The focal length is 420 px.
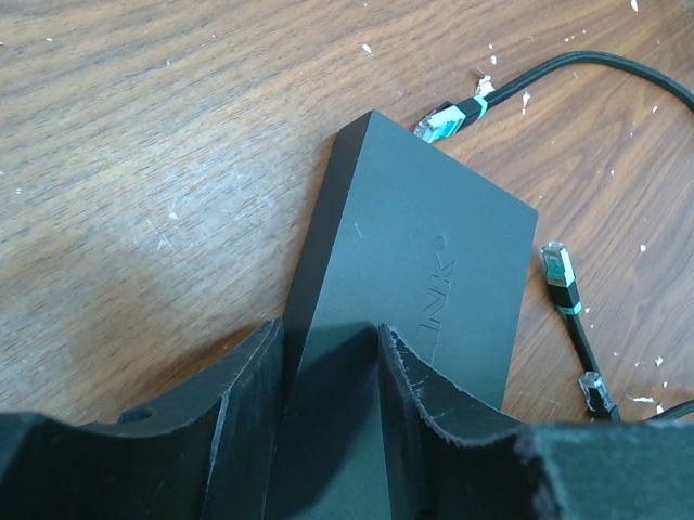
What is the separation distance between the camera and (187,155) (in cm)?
14.4

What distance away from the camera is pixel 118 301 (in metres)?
0.132

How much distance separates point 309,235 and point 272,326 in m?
0.042

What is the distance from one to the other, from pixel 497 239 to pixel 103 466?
167 millimetres

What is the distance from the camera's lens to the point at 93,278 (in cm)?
12.9

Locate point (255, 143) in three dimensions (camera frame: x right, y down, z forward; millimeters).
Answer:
(-37, -45, 157)

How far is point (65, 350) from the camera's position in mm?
125

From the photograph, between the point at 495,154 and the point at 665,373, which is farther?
the point at 665,373

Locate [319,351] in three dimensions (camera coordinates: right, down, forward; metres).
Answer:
(-0.011, 0.029, 0.139)

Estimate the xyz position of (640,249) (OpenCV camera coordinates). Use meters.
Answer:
(0.204, -0.010, 0.297)

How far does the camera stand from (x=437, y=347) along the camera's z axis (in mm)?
163

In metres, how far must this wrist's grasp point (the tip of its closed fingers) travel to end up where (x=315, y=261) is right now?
0.026

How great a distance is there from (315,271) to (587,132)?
220mm

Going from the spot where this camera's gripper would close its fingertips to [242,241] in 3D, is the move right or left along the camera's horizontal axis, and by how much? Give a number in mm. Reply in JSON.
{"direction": "left", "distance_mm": 32}

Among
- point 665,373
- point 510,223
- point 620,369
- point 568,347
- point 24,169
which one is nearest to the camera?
point 24,169

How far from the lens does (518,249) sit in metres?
0.188

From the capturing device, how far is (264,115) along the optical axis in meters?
0.159

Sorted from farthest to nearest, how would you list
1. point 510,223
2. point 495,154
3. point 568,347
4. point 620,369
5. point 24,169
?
point 620,369
point 568,347
point 495,154
point 510,223
point 24,169

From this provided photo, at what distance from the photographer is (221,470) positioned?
73 millimetres

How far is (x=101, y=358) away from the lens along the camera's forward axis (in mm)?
129

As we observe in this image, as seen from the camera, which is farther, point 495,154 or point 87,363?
point 495,154

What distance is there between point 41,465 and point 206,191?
12.2 cm

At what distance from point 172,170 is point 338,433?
0.343ft

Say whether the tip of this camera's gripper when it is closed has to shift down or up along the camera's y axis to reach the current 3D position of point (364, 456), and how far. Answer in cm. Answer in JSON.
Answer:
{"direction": "down", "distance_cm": 4.2}

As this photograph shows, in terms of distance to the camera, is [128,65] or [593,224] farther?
[593,224]

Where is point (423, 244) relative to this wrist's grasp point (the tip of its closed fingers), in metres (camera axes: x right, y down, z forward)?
(0.035, -0.032, 0.014)
